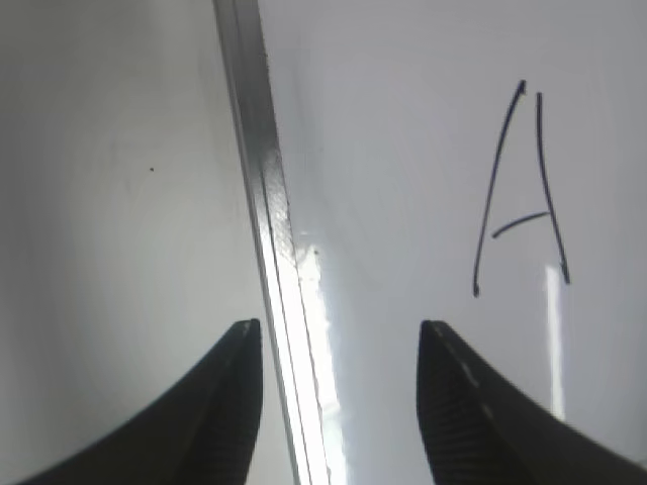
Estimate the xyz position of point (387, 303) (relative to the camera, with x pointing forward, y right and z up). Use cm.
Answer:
(28.3, 3.6, -4.4)

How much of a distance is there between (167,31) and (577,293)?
276mm

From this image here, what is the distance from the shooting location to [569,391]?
1.059 ft

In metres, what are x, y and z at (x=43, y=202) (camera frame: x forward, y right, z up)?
(0.237, -0.132, 0.011)

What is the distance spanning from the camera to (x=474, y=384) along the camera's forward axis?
0.087 metres

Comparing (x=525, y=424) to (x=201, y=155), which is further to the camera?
(x=201, y=155)

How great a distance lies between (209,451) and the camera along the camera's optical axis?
7.6cm

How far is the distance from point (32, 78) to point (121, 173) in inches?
2.18

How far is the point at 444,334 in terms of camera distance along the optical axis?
107 mm

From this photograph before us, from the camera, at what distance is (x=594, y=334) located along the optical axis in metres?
0.319

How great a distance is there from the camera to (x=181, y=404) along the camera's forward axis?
0.082 m

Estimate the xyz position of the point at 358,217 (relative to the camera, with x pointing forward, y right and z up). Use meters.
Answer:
(0.268, 0.019, 0.005)

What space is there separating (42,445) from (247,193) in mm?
168

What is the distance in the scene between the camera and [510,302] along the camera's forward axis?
0.985 feet

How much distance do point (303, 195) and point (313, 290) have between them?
0.053 meters

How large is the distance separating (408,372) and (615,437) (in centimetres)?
16.4

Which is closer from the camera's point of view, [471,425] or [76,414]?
[471,425]

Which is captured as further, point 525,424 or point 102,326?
point 102,326

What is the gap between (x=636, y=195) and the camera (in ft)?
0.998

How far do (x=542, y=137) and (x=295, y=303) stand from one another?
167mm

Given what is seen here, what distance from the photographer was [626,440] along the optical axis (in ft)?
1.123
